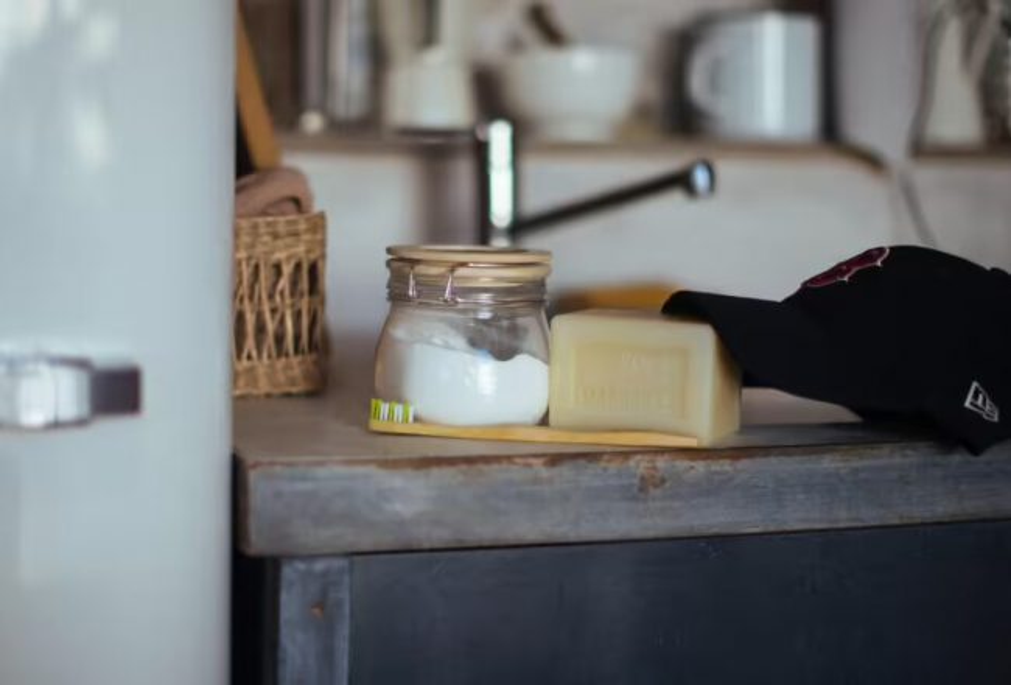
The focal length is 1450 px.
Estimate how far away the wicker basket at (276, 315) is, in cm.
109.5
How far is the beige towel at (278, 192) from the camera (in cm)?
111.3
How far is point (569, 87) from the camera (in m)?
1.770
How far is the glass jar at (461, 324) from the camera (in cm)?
85.4
